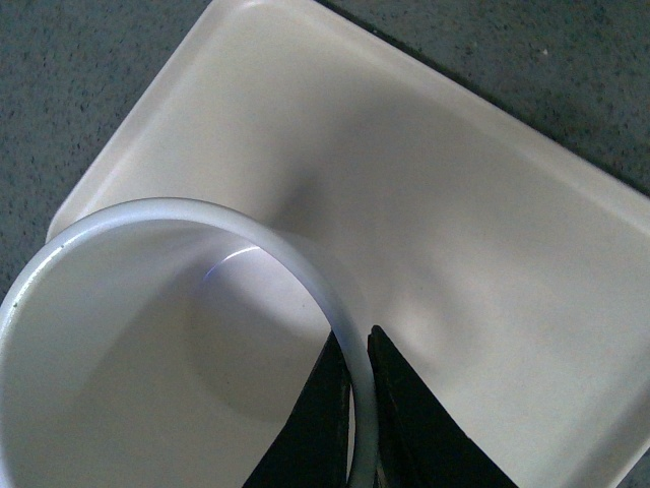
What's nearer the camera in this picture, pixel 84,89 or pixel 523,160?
pixel 523,160
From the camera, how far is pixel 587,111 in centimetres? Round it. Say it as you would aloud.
twenty centimetres
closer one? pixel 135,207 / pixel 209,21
pixel 135,207
